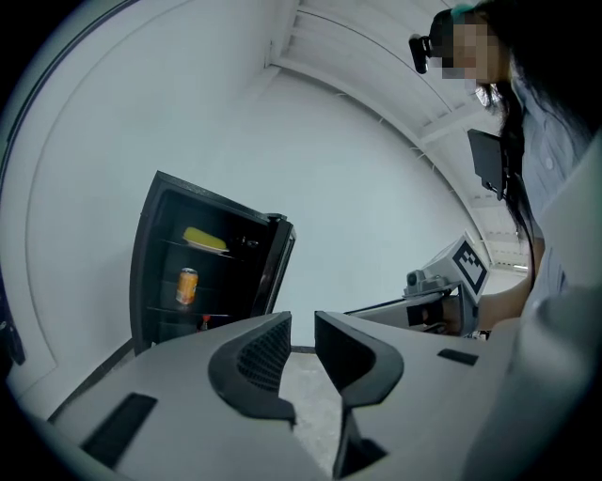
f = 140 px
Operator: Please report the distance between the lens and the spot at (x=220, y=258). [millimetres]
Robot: Estimated at 604 millimetres.
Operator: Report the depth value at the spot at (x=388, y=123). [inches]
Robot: 50.9 inches, roughly.
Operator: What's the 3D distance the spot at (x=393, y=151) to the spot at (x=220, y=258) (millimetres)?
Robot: It comes to 1999 millimetres.
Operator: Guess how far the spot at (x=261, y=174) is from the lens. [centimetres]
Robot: Somewhere near 101.8 centimetres.
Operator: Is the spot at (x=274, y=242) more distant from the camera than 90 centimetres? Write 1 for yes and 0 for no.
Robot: 0
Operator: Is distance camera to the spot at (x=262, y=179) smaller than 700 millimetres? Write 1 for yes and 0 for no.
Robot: 0
